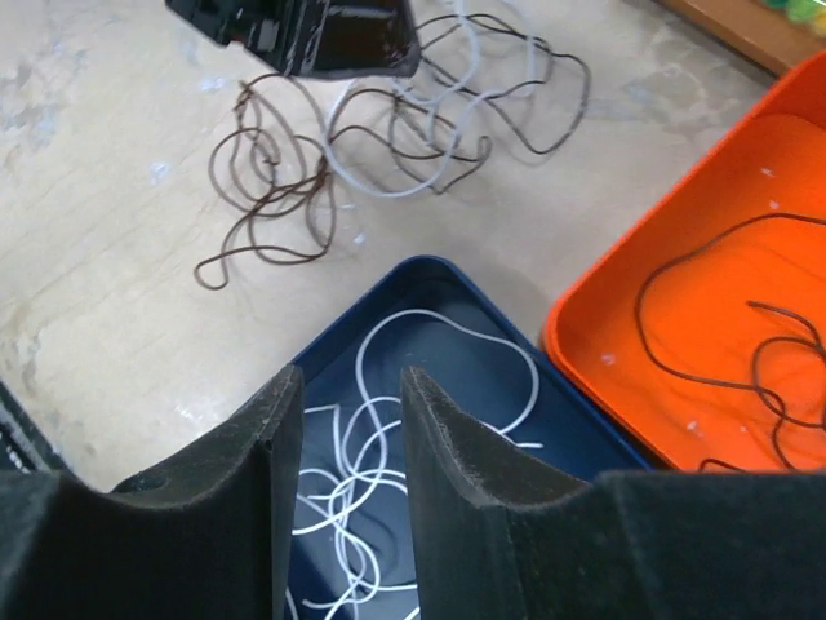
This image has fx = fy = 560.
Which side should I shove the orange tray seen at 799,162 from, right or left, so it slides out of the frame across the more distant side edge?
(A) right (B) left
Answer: A
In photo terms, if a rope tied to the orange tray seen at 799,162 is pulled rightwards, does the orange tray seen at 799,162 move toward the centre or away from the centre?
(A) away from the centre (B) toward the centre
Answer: A
